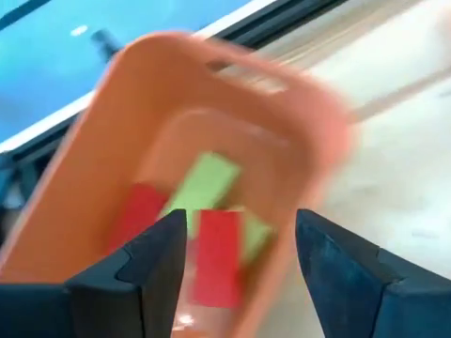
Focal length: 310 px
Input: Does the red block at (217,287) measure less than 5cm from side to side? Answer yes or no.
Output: yes
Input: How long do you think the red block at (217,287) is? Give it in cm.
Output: 5.9
